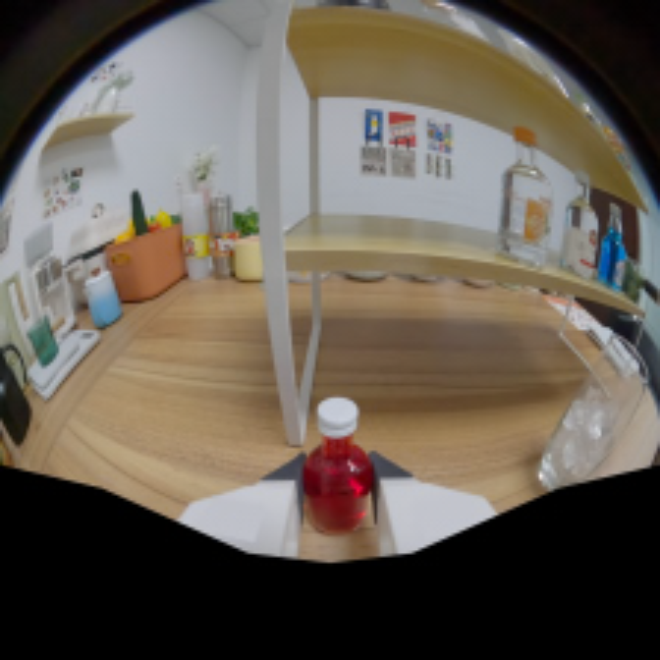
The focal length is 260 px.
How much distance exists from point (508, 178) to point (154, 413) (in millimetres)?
364

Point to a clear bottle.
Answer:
[528,198]

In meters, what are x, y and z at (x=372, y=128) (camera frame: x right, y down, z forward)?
(0.306, -1.467, 1.391)

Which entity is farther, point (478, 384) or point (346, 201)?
point (346, 201)

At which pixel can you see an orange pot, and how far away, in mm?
[145, 257], 425 mm

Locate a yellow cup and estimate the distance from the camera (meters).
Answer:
(246,257), 0.506 meters

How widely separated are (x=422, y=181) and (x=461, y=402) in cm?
187.0

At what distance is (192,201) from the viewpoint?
479 millimetres

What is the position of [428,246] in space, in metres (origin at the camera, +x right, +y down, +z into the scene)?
(0.056, -0.049, 0.134)

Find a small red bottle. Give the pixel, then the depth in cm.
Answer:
(337, 487), 10.0 cm

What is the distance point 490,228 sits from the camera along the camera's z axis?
1.70 metres

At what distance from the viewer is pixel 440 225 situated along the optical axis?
25.2 cm

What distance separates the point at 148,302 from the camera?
47.4 cm

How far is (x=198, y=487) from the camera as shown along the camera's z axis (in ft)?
0.51

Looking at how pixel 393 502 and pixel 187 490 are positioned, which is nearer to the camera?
pixel 393 502

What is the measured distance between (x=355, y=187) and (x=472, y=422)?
1.82 metres

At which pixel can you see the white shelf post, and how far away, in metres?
(278, 284), 0.125 metres

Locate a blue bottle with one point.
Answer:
(614, 243)

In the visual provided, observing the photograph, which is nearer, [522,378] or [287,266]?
[287,266]

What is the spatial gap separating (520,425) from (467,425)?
6.7cm

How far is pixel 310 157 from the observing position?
0.821 feet

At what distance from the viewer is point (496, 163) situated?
4.582ft

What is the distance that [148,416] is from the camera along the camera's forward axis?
0.21 meters
